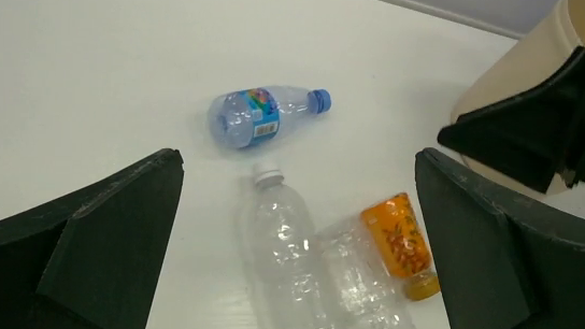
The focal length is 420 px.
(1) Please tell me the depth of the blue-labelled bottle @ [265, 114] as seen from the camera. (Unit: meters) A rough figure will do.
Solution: 0.47 meters
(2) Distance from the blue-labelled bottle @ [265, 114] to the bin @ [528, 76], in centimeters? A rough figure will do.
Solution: 35 centimeters
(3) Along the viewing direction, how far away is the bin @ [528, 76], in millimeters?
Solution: 547 millimeters
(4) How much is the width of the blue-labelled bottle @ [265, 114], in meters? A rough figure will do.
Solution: 0.06 meters
